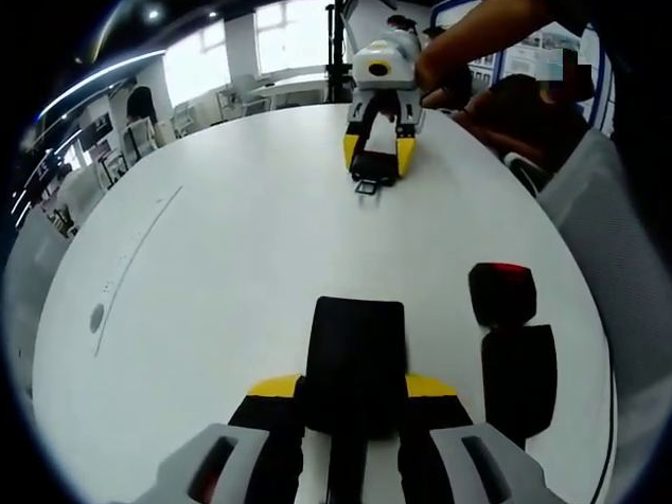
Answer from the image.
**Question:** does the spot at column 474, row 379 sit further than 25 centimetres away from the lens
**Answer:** no

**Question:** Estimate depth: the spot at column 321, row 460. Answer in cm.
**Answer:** approx. 8.5 centimetres

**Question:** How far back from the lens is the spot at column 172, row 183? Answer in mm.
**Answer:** approx. 326 millimetres

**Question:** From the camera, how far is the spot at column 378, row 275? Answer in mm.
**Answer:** approx. 168 millimetres

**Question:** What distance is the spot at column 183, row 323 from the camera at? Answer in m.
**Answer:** approx. 0.147 metres

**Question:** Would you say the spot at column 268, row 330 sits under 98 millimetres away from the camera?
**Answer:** no

